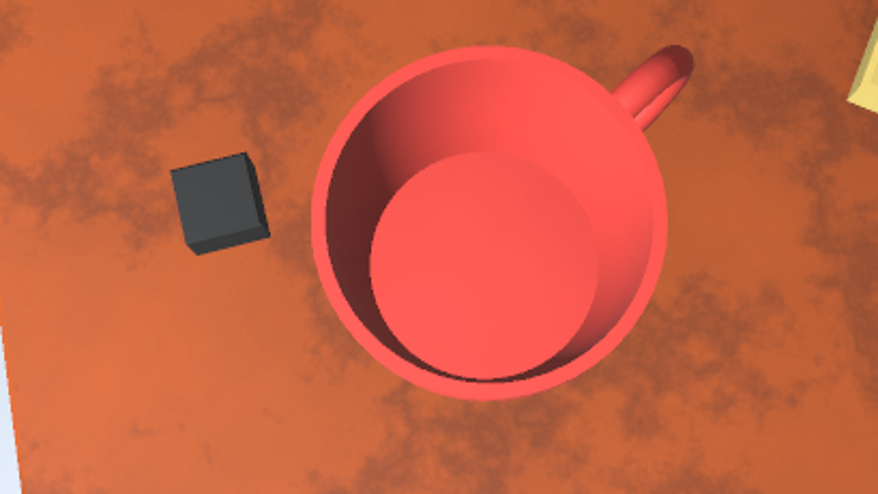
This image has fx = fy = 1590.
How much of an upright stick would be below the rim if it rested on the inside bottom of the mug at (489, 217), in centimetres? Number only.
8.0
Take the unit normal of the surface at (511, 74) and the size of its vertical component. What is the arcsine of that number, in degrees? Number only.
2
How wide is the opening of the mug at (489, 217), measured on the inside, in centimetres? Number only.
8.4
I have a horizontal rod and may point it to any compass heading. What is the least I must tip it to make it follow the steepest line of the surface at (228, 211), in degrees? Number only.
0
